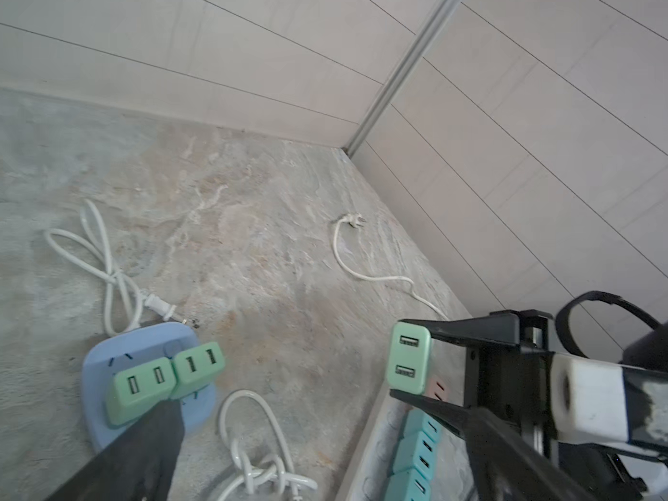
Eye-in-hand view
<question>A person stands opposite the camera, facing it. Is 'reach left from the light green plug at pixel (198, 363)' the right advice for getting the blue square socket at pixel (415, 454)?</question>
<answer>yes</answer>
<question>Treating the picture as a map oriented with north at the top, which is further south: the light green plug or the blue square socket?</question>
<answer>the blue square socket</answer>
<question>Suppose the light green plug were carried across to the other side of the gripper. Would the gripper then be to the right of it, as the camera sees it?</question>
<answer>no</answer>
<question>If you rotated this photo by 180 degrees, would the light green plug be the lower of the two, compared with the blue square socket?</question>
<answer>yes</answer>
